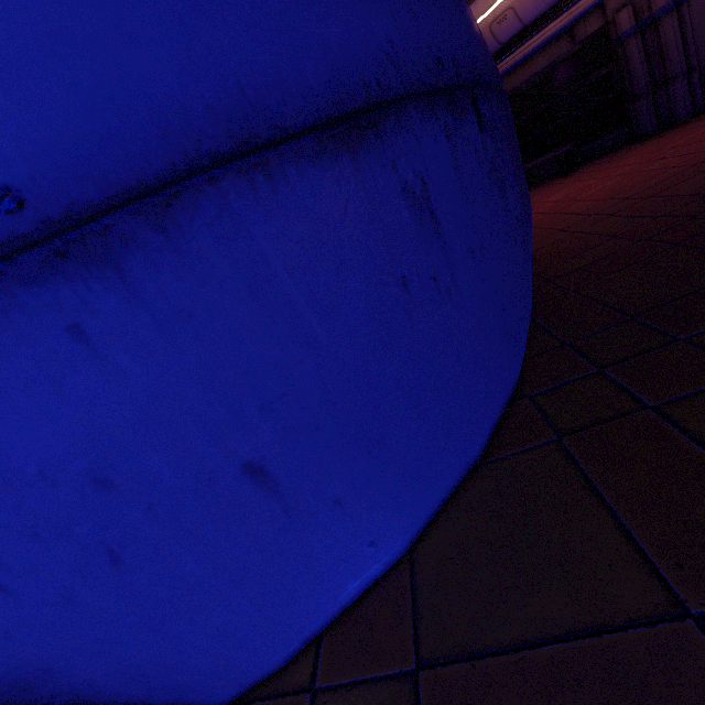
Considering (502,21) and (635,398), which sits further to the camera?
(502,21)

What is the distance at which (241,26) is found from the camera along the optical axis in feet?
3.02

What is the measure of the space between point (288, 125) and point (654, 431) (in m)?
1.97

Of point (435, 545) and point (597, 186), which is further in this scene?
point (597, 186)

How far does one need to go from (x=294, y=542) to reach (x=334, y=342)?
72 cm

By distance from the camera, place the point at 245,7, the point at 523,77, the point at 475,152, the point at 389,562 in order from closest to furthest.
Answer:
the point at 245,7 < the point at 475,152 < the point at 389,562 < the point at 523,77

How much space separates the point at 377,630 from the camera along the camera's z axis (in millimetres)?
1460

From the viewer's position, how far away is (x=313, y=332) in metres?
1.05

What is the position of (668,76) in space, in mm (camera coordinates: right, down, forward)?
(6704, -5862, 7488)

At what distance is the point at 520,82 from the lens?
952 cm

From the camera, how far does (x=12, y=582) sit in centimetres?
85

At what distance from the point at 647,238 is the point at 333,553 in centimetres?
408

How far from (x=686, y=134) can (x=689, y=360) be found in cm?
735

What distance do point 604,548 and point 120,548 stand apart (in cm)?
161

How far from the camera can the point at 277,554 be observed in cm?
120

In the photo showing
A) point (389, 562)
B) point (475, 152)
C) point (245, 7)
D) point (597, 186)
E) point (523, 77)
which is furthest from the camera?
point (523, 77)

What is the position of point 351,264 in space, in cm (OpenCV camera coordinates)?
(0, -28, 111)

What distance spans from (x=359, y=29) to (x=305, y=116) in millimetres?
405

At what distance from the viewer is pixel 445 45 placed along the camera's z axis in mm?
1447

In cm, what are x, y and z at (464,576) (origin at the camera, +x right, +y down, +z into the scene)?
(47, 94, 148)

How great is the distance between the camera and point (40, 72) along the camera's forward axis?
2.40 feet

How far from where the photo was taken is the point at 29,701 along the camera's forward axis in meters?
1.00

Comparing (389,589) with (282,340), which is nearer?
(282,340)
